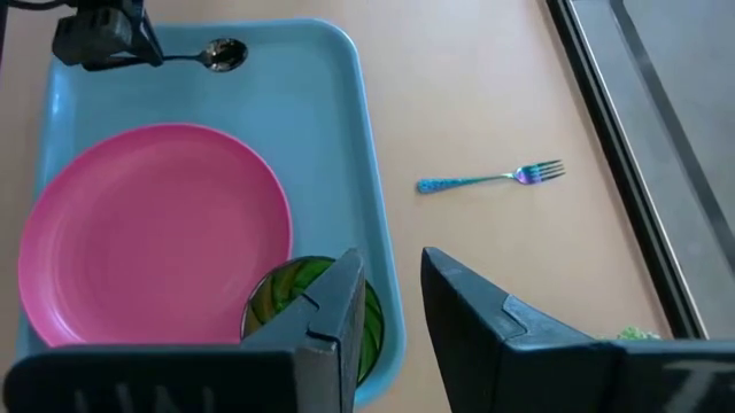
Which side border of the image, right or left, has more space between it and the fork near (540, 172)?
left
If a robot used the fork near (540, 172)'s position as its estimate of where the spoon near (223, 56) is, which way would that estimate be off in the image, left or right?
right
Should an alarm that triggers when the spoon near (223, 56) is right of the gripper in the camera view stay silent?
yes
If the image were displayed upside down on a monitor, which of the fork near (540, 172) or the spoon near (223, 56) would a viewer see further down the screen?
the spoon
